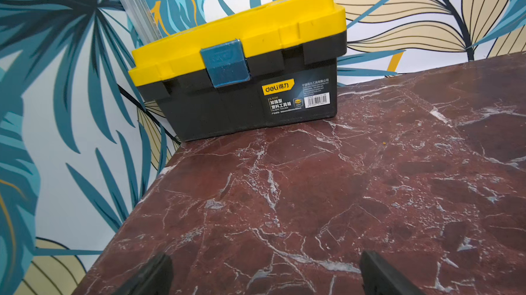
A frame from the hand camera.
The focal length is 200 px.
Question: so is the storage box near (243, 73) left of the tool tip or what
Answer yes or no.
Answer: yes

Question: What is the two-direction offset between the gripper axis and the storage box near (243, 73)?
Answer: left: 0.035 metres, up: 0.045 metres

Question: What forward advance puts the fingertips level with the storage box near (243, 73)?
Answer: 0.264 metres

